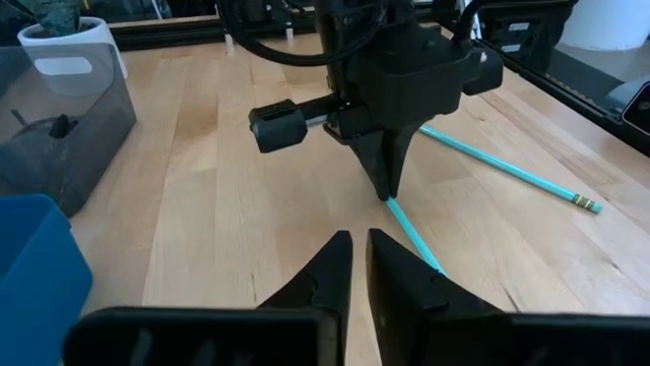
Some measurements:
**Question:** You're looking through the wrist camera. How would you move to aim straight at the blue bin @ (46, 278), in centimetres?
**Answer:** 16.7 to the left and 5.4 down

**Question:** Tell me how much farther the gripper must advance to line up with the blue bin @ (46, 278). (in centimetres) Digits only.
**Answer:** 5.6

